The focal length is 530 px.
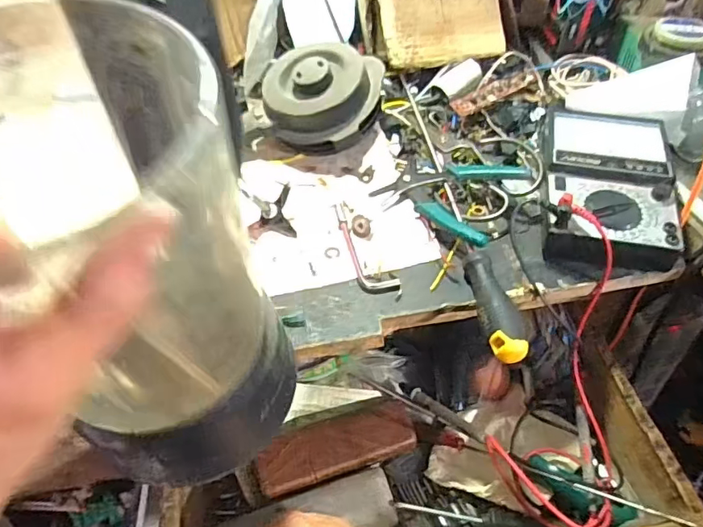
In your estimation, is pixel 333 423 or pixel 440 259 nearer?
pixel 440 259

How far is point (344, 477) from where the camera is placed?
1.587 feet

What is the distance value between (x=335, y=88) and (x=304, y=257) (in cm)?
17.6

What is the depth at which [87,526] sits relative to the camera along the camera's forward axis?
819mm

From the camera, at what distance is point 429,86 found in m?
0.586

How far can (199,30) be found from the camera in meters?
0.259

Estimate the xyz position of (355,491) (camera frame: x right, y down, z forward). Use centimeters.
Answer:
(0.7, 19.9, 47.1)

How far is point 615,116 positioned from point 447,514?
41.5cm

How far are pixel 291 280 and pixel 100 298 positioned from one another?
11.45 inches

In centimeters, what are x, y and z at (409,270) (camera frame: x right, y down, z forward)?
(5.0, 0.5, 44.0)

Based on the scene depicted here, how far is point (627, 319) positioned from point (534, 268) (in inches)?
6.23

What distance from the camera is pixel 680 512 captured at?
15.28 inches

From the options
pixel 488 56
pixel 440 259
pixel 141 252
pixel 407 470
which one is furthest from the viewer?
pixel 488 56

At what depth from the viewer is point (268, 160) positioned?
1.827 ft

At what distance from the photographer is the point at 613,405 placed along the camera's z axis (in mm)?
456

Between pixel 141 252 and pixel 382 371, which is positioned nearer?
pixel 141 252

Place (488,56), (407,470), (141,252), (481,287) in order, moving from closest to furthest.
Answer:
(141,252), (481,287), (407,470), (488,56)

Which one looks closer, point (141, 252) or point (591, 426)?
point (141, 252)

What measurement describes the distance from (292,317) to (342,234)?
0.095 metres

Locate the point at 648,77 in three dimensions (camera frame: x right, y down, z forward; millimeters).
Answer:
(303, -189, 507)

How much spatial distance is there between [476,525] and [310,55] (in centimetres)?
46.5

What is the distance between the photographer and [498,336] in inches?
14.56

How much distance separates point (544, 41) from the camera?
2.096ft
